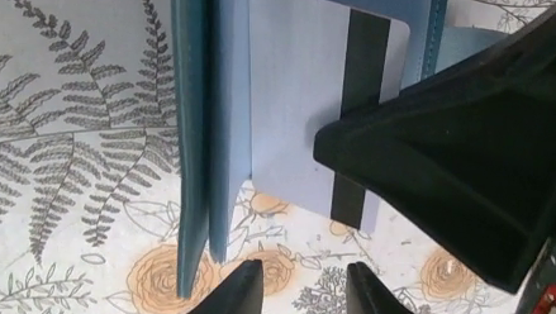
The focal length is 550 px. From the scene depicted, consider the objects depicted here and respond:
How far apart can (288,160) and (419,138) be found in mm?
59

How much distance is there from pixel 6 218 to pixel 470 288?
0.231m

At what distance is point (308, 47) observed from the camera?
0.173 meters

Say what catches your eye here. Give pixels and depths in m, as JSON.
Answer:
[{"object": "pale grey flat plastic card", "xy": [299, 82], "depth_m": 0.183}]

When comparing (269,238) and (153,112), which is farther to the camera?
(269,238)

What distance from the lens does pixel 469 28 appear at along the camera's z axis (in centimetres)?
22.7

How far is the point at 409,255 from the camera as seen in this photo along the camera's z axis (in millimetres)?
271

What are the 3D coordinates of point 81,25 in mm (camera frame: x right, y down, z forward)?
(-64, -43, 188)

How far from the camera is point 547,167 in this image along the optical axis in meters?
0.137

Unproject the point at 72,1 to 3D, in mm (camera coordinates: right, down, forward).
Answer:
(-66, -50, 185)

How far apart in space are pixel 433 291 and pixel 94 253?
175 millimetres

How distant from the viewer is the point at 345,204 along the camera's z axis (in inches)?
7.90

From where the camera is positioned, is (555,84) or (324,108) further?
(324,108)

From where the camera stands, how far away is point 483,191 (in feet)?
0.485

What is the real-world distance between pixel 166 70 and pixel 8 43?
50 mm

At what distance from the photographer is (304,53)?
6.90 inches

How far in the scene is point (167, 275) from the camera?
0.776 feet

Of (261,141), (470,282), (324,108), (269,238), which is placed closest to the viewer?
(324,108)
